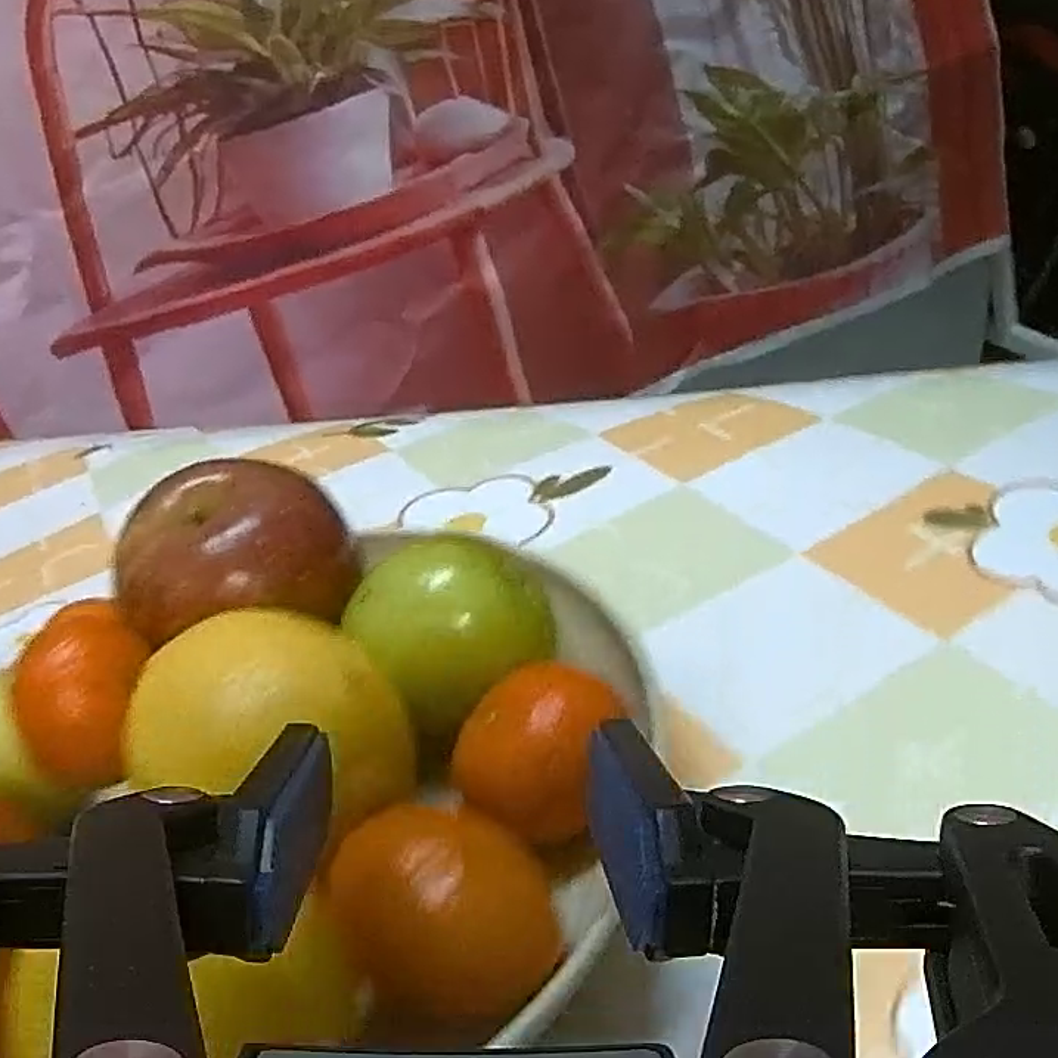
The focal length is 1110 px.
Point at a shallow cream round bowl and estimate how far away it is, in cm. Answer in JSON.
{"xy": [592, 638], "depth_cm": 23.2}
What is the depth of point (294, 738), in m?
0.13
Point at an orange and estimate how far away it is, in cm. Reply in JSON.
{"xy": [518, 763], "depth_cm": 19.5}
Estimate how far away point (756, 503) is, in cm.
30.5
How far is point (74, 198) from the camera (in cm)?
80.8
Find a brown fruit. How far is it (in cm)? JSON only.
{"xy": [214, 537], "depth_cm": 24.9}
